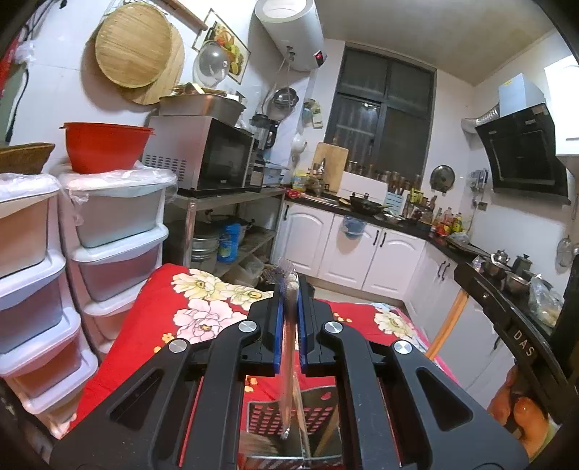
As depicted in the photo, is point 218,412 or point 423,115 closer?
point 218,412

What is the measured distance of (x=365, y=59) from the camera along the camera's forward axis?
1.977m

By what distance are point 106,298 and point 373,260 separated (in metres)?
1.786

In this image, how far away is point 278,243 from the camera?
1.908m

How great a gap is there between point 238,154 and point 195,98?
33.0 centimetres

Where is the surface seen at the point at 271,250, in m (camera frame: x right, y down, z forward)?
(-0.152, 0.164, 1.914)

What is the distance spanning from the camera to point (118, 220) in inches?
17.25

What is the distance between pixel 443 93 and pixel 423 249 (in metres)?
1.872

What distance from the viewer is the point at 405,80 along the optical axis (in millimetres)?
1918

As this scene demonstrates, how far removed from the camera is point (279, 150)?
1977mm

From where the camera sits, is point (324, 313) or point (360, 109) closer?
point (324, 313)

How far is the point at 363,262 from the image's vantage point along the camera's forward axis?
1.780 m

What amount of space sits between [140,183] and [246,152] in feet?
2.081

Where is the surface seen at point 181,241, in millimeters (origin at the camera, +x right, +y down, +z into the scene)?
(-391, 39, 749)

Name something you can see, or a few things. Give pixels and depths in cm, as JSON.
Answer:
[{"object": "microwave", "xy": [203, 159], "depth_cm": 67.9}, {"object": "red flowered tablecloth", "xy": [203, 311], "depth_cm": 46.9}, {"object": "red bowl", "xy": [105, 148], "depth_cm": 36.3}, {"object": "perforated metal utensil holder", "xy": [264, 416], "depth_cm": 20.9}]

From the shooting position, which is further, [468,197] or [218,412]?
[468,197]

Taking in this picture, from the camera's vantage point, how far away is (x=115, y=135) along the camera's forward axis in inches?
14.25

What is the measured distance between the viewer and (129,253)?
461mm
